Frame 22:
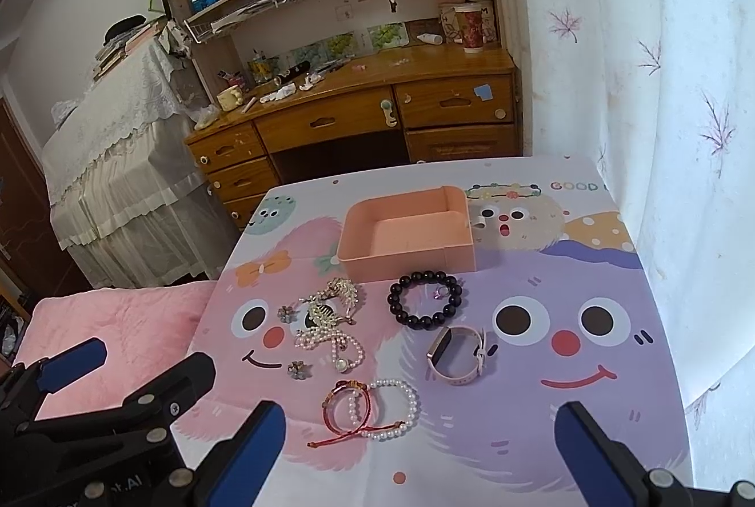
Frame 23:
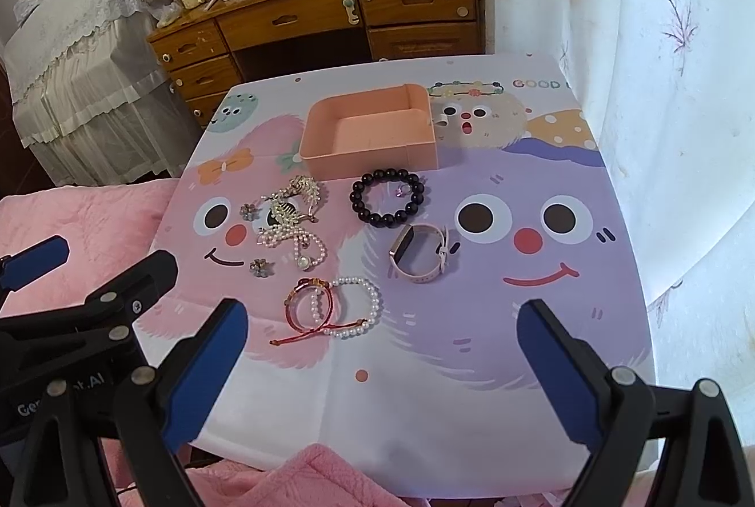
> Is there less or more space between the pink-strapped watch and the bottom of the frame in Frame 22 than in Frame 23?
less
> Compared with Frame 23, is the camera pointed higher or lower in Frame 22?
higher
